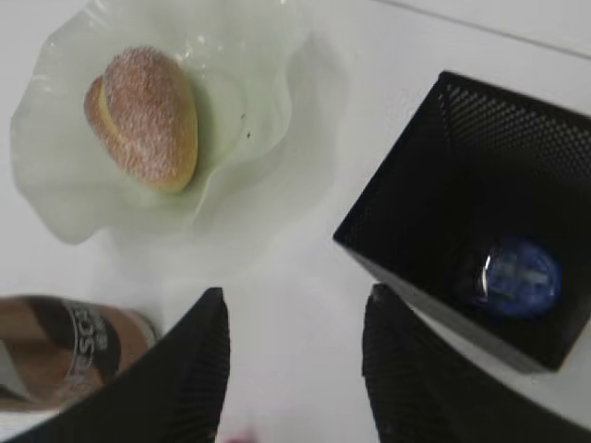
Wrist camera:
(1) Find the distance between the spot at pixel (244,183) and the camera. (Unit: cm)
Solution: Estimated at 30.4 centimetres.
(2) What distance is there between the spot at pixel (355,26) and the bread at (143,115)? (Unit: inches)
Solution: Best guess: 6.2 inches.
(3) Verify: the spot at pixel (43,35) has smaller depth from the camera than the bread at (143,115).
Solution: no
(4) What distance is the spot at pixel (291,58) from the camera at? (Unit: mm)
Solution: Close to 293 millimetres.
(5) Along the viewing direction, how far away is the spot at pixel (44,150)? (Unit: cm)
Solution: Roughly 32.4 centimetres.
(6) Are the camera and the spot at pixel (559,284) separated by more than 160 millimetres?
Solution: yes
